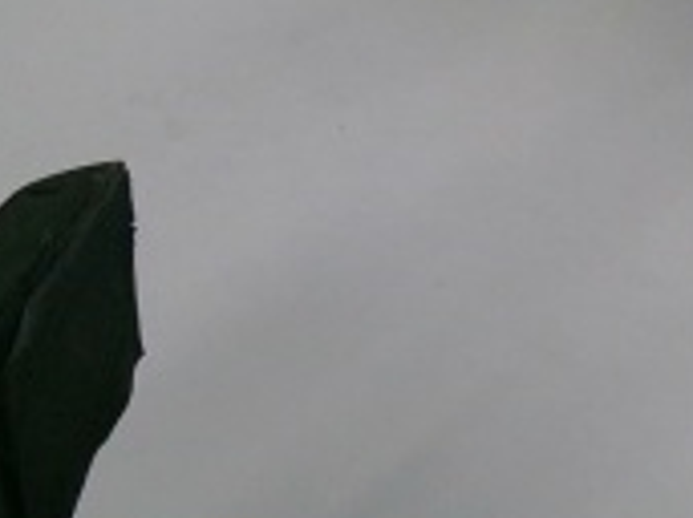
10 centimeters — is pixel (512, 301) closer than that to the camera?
No
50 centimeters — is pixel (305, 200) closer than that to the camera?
Yes
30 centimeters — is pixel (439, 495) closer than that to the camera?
Yes
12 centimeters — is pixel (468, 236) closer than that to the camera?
No
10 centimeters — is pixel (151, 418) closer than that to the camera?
No
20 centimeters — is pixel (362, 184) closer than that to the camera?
No
